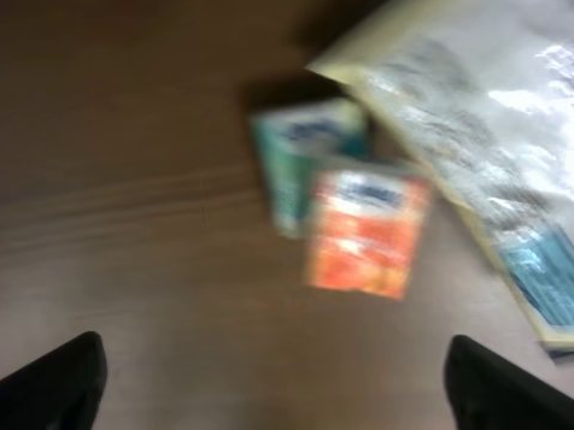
For alignment with the packet at pixel (372,196), is a left correction of the hand required? Return JSON.

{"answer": false}

